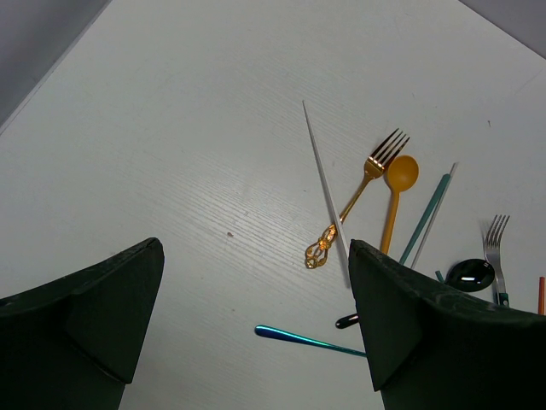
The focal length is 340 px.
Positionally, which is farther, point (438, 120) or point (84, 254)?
point (438, 120)

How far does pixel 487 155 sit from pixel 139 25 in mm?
487

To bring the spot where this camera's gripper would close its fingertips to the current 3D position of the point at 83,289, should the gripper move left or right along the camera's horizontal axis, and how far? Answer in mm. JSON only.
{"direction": "left", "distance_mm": 43}

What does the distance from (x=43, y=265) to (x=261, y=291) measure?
21.7 centimetres

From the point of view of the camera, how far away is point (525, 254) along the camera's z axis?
1.471 ft

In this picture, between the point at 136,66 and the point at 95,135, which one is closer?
the point at 95,135

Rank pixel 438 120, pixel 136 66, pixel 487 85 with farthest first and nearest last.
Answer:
pixel 487 85
pixel 438 120
pixel 136 66

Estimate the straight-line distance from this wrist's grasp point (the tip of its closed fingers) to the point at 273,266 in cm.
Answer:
22.5

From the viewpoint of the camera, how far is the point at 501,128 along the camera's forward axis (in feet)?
1.580

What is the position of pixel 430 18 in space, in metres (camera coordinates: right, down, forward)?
(0.243, -0.282, 0.492)

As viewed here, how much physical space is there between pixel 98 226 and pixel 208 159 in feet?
0.440

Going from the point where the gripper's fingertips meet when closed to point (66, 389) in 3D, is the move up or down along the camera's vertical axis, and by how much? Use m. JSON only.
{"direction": "down", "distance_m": 0.027}

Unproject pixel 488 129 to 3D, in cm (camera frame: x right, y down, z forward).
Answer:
(31.8, -11.3, 47.6)

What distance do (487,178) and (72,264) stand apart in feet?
1.712

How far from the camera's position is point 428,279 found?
97 mm

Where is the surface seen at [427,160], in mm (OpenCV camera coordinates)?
(214, -64, 441)

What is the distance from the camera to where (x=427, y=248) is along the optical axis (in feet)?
1.366

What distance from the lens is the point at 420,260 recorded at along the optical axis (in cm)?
41.1

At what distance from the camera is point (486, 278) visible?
1.306ft

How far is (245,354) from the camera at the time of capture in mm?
345

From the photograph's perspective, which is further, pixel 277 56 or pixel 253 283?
pixel 277 56

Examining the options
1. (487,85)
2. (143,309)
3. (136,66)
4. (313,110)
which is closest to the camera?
(143,309)

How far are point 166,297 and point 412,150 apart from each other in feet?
1.154

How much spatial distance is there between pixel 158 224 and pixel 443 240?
347 millimetres

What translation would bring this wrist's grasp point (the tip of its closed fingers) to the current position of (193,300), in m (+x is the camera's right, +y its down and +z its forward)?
(-0.070, 0.078, 0.195)

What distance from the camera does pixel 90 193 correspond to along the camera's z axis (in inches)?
13.46

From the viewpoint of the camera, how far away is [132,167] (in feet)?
1.169
